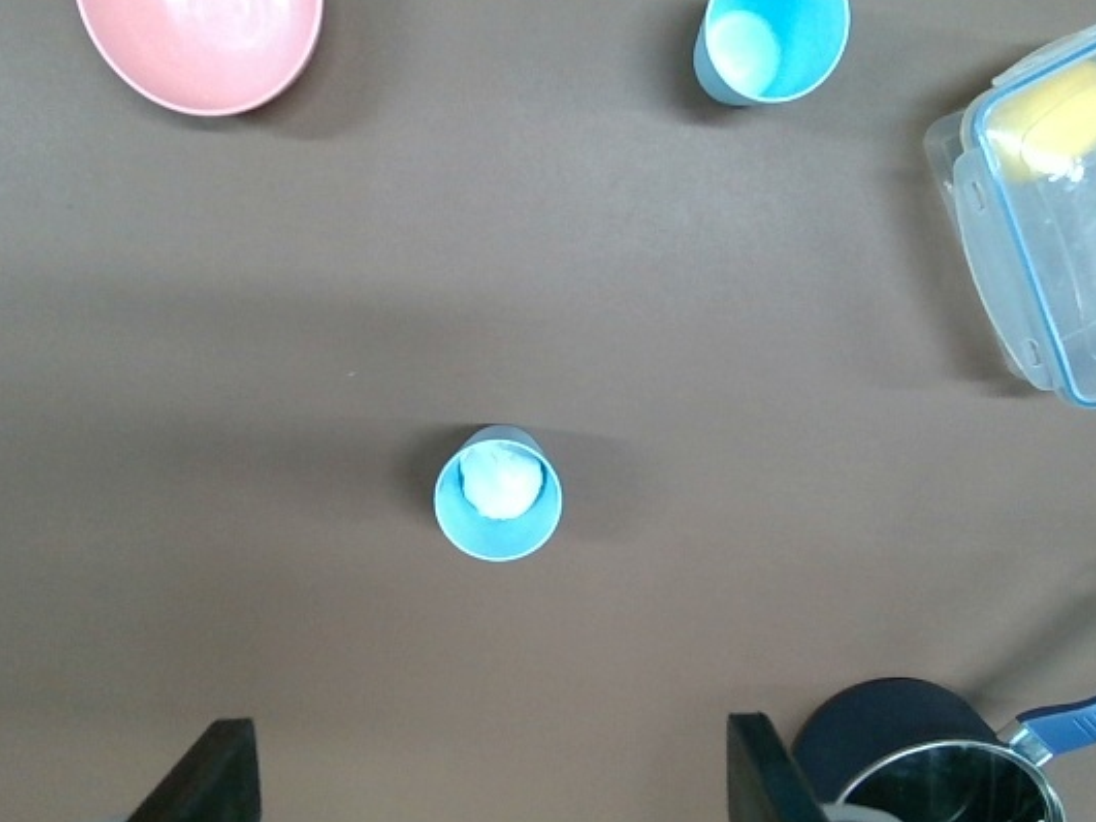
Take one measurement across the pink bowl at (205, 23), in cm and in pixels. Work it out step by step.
Real span ≈ 12.7 cm
Edge pixels: (85, 25), (318, 25)
Span in pixels = 318 − 85 = 233 px
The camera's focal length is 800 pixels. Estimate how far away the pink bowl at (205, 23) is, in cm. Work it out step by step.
Depth = focal length × real span / span in pixels = 800 × 12.7 / 233 = 43.6 cm
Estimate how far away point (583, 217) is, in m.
0.51
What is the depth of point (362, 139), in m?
0.50
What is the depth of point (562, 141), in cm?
50.1
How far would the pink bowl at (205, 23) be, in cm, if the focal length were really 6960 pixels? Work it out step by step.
Depth = focal length × real span / span in pixels = 6960 × 12.7 / 233 = 379.4 cm
